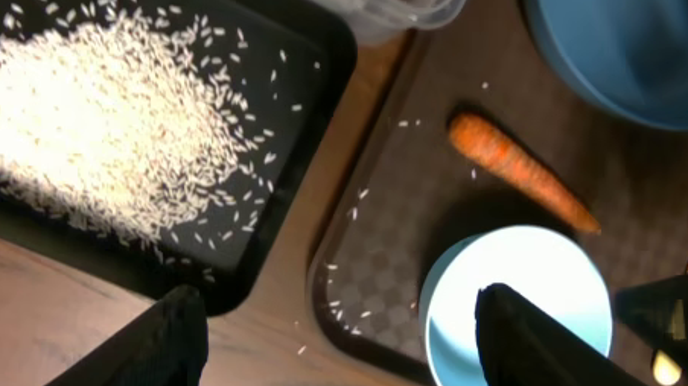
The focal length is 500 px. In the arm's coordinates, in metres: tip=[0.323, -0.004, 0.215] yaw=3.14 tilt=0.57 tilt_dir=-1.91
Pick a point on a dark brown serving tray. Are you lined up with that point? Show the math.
Dark brown serving tray: pixel (640, 170)
Going straight down, the gripper lands at: (261, 216)
Gap right in the image: about 0.278 m
Gap up in the image: about 0.030 m
Image right, in the arm's axes = (cos(yaw), sin(yaw)) = (cos(3.14), sin(3.14)) = (-1.000, 0.002)
Image up, in the arm's axes = (-sin(yaw), cos(yaw)) = (-0.002, -1.000)
Move = gap right * image right + gap up * image up = 0.278 * (-1.000, 0.002) + 0.030 * (-0.002, -1.000) = (-0.278, -0.029) m
New position = tip + move = (0.323, -0.004) + (-0.278, -0.029) = (0.045, -0.033) m
Length of the move = sqrt((-0.278)^2 + (-0.029)^2) = 0.280 m
Lined up (within 0.02 m)? 0.280 >= 0.02, so no
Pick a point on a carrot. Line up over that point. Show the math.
Carrot: pixel (477, 137)
Going straight down, the gripper lands at: (261, 216)
Gap right in the image: about 0.138 m
Gap up in the image: about 0.051 m
Image right, in the arm's axes = (cos(yaw), sin(yaw)) = (cos(3.14), sin(3.14)) = (-1.000, 0.002)
Image up, in the arm's axes = (-sin(yaw), cos(yaw)) = (-0.002, -1.000)
Move = gap right * image right + gap up * image up = 0.138 * (-1.000, 0.002) + 0.051 * (-0.002, -1.000) = (-0.138, -0.051) m
New position = tip + move = (0.323, -0.004) + (-0.138, -0.051) = (0.185, -0.055) m
Length of the move = sqrt((-0.138)^2 + (-0.051)^2) = 0.147 m
Already lined up (within 0.02 m)? 0.147 >= 0.02, so no
